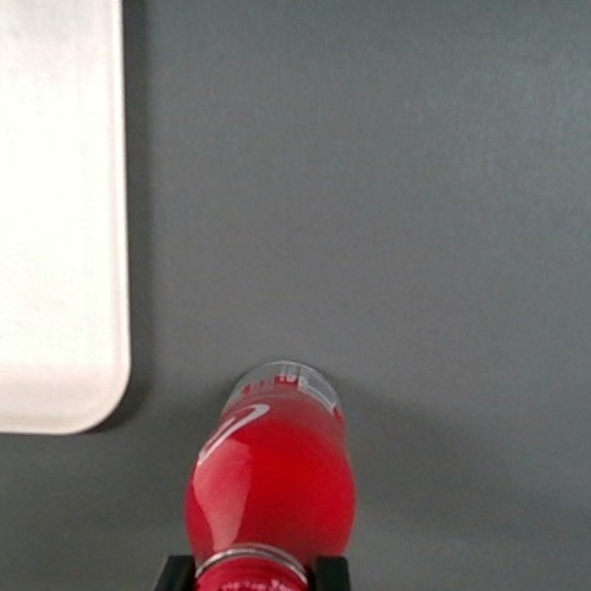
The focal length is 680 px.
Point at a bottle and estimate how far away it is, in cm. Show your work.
Location: (269, 493)
Edges: (188, 538), (346, 539)
Apparent size = sqrt((346 - 188)^2 + (539 - 538)^2) = 158 px
Real size: about 4.1 cm
Depth = focal length * real size / apparent size = 680 * 4.1 / 158 = 17.6 cm
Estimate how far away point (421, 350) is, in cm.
30.5
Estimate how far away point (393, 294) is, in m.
0.301
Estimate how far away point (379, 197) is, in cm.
29.5
